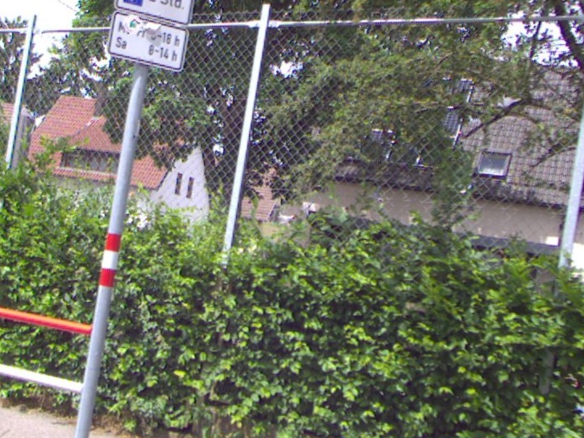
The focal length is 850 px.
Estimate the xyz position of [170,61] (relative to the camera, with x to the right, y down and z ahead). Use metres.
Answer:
(-0.65, -0.80, 4.47)

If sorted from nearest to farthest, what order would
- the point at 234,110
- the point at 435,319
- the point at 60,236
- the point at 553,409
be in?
the point at 553,409 → the point at 435,319 → the point at 60,236 → the point at 234,110

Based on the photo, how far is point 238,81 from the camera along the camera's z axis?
1857 cm

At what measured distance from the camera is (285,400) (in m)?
6.04

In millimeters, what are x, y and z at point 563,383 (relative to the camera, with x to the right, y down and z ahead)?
(1757, 1046, 5970)

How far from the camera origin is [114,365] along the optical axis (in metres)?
6.53

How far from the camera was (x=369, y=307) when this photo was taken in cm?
593

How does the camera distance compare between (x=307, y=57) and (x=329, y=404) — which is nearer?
(x=329, y=404)

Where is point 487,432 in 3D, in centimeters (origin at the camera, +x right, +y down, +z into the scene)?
(119, 128, 554)

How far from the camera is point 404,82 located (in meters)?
7.78

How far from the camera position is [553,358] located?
5.51 metres

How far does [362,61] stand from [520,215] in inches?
861

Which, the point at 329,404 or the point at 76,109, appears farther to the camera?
the point at 76,109

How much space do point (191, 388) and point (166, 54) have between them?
2794 mm

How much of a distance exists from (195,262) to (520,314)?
2.26 m

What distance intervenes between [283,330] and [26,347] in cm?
225

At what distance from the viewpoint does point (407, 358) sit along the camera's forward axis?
5.73 metres

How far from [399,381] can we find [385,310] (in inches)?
19.1

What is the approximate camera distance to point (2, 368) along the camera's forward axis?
6.91m

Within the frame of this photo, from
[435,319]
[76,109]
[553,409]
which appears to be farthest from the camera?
[76,109]

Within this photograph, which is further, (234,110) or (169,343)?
(234,110)

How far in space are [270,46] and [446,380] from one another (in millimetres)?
2678

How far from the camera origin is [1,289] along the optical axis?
23.1 ft
